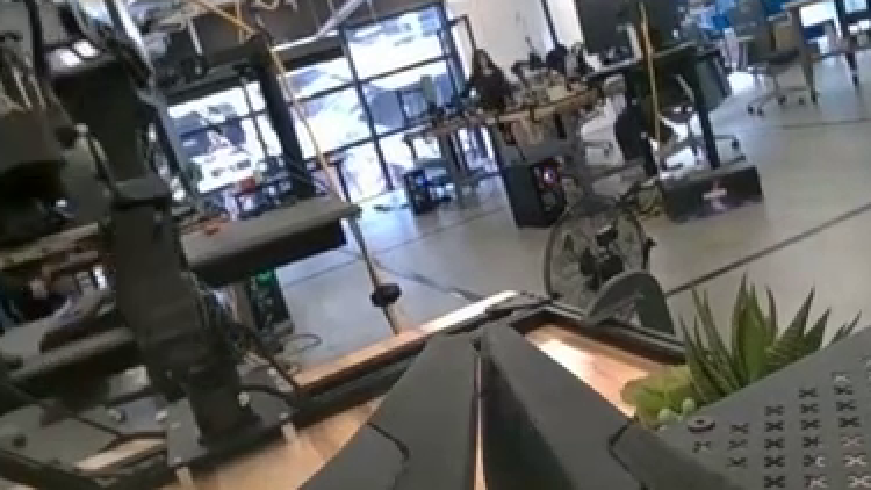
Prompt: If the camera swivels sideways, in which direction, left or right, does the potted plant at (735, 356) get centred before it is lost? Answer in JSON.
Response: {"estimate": "right"}

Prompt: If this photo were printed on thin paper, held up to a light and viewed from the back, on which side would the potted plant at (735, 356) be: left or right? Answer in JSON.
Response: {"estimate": "left"}

